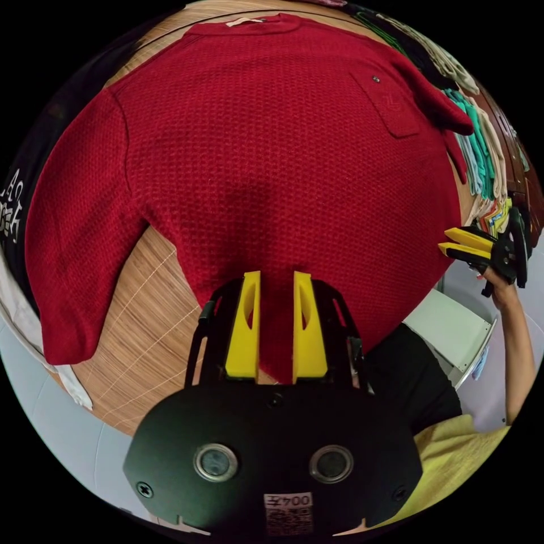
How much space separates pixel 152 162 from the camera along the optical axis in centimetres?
13.6

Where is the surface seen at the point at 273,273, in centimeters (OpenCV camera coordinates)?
(0.0, -0.7, 23.6)

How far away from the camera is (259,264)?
227mm

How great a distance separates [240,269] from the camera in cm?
22.2

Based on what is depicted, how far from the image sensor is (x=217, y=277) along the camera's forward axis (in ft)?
0.70

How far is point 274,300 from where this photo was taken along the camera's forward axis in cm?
25.1

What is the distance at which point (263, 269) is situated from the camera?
231mm

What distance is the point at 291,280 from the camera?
24.4 cm

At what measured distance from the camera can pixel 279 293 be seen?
24.9cm

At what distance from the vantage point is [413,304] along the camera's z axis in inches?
12.96
